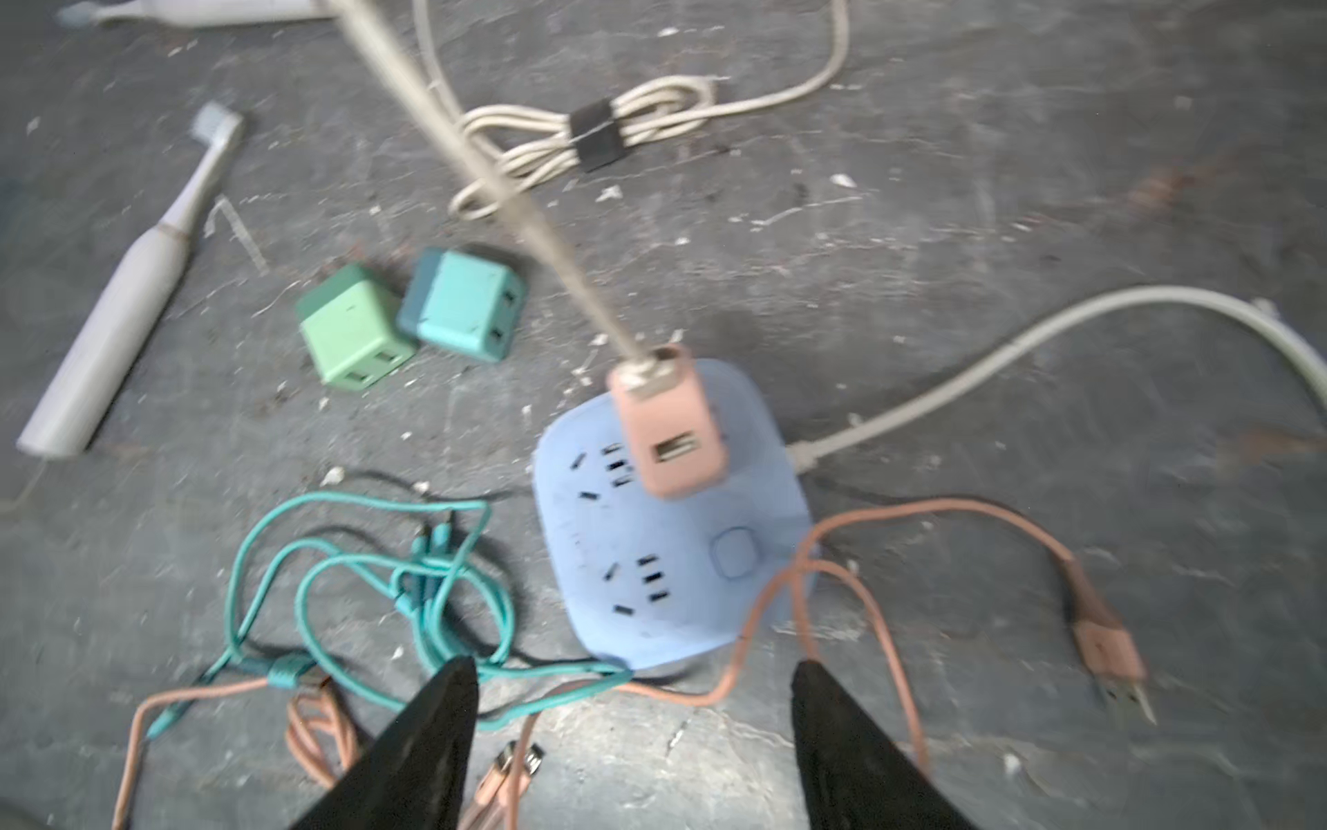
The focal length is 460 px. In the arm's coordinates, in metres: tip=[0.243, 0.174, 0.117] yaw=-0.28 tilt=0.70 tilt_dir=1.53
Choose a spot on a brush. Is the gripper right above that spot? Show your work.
Brush: pixel (108, 344)
Where the gripper would land: (683, 612)
Error right in the picture ~ -0.321 m
Error up in the picture ~ 0.118 m
Picture right, in the arm's axes = (cos(yaw), sin(yaw)) = (cos(-0.28), sin(-0.28)) = (0.961, -0.276)
Picture up, in the arm's axes = (-sin(yaw), cos(yaw)) = (0.276, 0.961)
Move = error right * picture right + error up * picture up = -0.321 * (0.961, -0.276) + 0.118 * (0.276, 0.961) = (-0.276, 0.202) m
New position = tip + move = (0.243, 0.174) + (-0.276, 0.202) = (-0.033, 0.376) m
Distance to move = sqrt((-0.276)**2 + 0.202**2) = 0.342 m
Lined up (within 0.02 m)? 0.342 >= 0.02, so no
